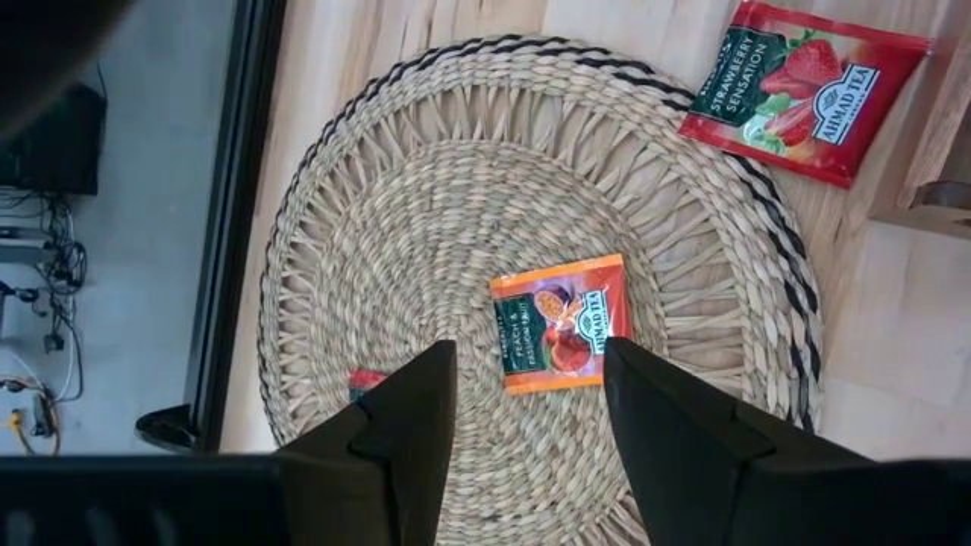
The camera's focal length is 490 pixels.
[request] Looking at the wrist feed, should the fingers be moved up or down to point at the red strawberry tea sachet located at (807, 78)?
[reply] up
[request] Sideways move to line up with the red strawberry tea sachet located at (807, 78), please. A rough figure will do. Don't use digits.
[reply] right: one hundred twenty-six millimetres
[request] the depth at the red strawberry tea sachet located at (807, 78)? A rough figure will do. Don't use digits.
[reply] two hundred nine millimetres
